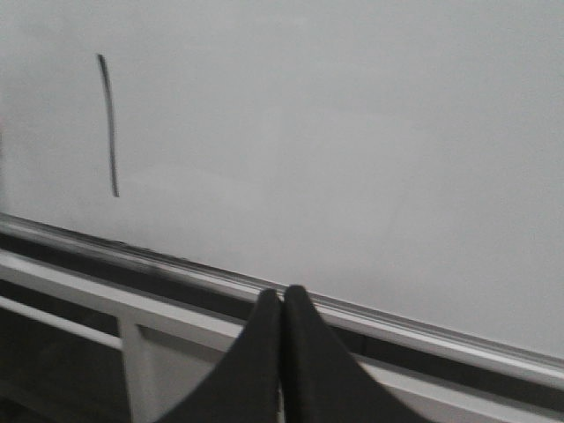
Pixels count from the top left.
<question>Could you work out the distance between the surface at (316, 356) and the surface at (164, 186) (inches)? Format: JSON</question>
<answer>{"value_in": 9.9}</answer>
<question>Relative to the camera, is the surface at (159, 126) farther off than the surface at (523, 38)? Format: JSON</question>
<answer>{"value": true}</answer>
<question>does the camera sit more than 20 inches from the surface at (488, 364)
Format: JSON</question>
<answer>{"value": false}</answer>
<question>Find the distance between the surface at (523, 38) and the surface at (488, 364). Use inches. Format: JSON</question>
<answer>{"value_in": 7.1}</answer>
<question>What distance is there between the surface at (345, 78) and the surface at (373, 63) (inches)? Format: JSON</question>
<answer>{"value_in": 0.6}</answer>
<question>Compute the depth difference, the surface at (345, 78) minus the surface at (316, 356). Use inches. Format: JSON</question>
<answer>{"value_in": 6.0}</answer>
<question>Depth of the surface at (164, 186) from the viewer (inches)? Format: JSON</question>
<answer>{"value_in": 12.2}</answer>
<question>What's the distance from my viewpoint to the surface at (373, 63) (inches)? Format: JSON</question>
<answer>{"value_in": 8.8}</answer>
